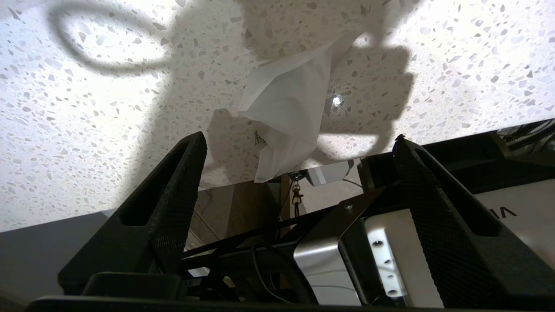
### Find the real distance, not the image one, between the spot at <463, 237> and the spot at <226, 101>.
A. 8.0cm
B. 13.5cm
B

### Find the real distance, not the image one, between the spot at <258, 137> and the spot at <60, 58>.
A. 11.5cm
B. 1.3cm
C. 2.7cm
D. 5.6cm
A

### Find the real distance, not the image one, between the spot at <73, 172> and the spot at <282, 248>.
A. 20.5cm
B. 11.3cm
A

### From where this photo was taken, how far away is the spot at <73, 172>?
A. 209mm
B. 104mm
A

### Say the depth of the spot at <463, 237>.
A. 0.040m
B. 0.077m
B

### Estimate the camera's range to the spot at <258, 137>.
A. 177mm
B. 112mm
A

